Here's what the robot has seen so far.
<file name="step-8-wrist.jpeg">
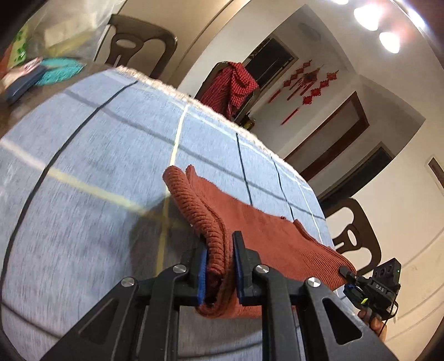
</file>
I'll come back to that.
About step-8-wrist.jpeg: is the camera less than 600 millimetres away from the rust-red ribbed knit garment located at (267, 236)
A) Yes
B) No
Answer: A)
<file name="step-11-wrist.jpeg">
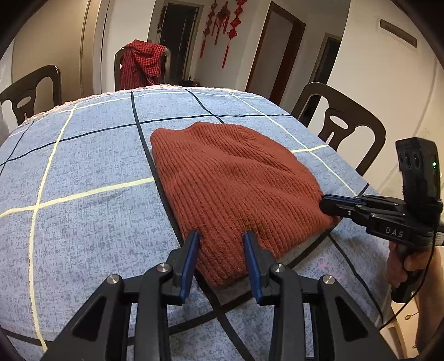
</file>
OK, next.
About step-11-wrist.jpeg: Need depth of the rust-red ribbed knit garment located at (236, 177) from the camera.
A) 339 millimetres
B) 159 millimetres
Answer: B)
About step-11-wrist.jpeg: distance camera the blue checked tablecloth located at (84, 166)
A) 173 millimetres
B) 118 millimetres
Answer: A)
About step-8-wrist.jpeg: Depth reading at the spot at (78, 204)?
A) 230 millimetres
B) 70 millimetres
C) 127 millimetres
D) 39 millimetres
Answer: C)
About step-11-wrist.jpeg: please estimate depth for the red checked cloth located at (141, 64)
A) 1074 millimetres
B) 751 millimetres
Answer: B)
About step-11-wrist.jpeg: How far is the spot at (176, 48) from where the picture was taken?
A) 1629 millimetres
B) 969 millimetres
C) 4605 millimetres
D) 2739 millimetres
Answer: D)
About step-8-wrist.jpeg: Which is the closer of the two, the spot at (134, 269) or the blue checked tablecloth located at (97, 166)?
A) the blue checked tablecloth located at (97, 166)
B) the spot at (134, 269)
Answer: B)
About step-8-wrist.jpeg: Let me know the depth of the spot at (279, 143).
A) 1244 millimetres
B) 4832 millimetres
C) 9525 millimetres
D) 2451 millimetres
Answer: D)
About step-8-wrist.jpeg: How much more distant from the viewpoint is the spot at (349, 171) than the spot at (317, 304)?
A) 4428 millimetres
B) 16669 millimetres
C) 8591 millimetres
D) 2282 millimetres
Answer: D)
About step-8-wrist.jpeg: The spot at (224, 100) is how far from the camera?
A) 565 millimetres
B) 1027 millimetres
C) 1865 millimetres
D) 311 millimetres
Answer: B)
